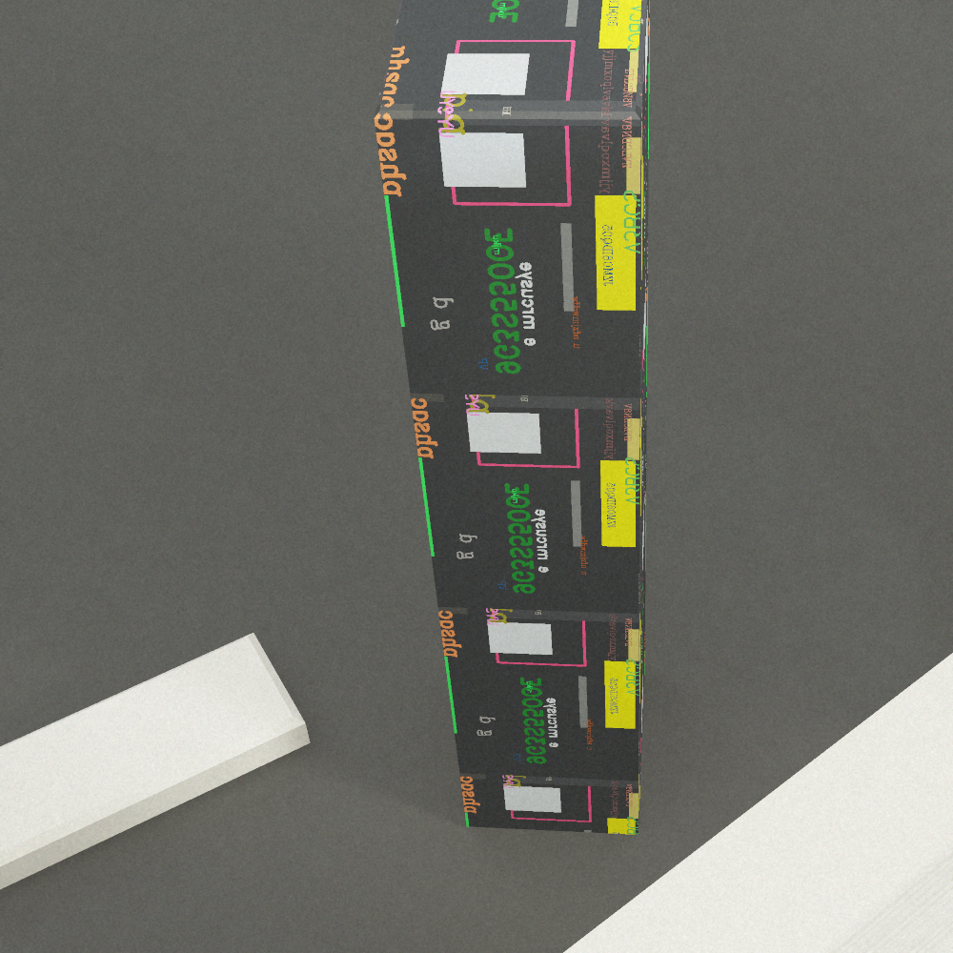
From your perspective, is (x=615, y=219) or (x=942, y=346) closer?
(x=615, y=219)

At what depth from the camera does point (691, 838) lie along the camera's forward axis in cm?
40.1

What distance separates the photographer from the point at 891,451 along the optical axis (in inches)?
18.60

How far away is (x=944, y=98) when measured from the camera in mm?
569

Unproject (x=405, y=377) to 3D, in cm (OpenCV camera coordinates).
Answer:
(-2.0, -2.7, 50.2)

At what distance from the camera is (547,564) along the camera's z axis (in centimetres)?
33.3

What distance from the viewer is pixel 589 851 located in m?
0.400

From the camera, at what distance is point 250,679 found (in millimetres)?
422

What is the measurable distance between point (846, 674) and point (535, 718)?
93 millimetres

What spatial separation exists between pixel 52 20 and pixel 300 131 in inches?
4.50

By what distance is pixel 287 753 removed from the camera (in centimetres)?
42.0

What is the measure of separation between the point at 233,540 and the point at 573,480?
17.1cm

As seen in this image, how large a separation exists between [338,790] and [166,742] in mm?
40

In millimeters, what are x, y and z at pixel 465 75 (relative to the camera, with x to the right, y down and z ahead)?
(-2, -58, 265)

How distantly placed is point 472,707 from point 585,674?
27 mm

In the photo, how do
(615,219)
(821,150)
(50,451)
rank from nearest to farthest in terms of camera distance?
1. (615,219)
2. (50,451)
3. (821,150)

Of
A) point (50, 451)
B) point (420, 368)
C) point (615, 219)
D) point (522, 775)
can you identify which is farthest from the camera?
point (50, 451)

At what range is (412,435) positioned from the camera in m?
0.487

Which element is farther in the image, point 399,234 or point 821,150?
point 821,150

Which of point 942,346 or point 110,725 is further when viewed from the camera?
point 942,346

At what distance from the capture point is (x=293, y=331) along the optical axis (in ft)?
1.697

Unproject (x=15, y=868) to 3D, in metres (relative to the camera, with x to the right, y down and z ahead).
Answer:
(-0.101, 0.086, 0.399)

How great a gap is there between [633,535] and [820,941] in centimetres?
18.5
